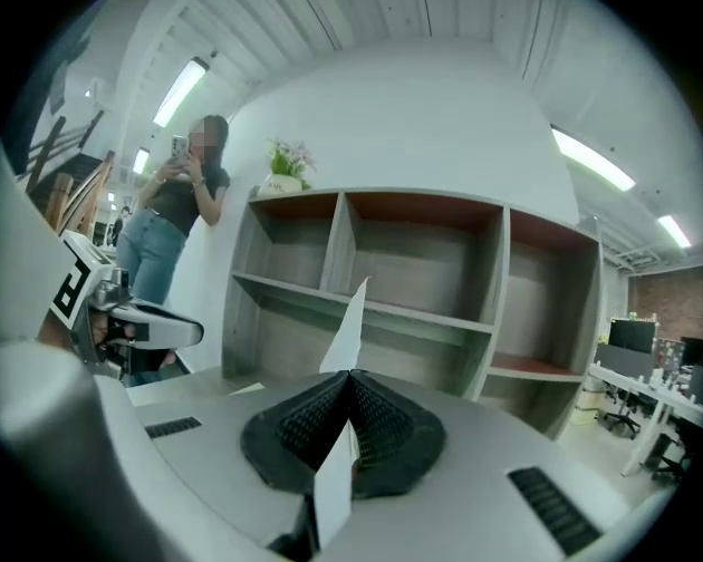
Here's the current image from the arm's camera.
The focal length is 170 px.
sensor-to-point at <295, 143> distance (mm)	380
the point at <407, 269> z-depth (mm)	402
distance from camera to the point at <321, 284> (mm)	322
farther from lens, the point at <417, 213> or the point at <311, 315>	point at <311, 315>
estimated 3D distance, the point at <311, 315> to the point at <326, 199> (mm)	310
